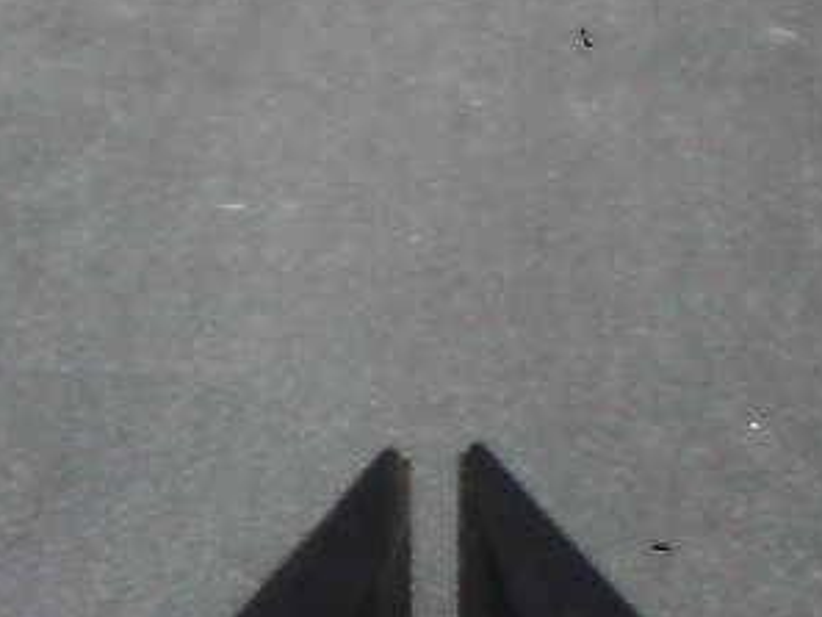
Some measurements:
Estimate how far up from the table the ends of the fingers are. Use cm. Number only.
11.8

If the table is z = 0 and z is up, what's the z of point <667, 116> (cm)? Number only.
0.0

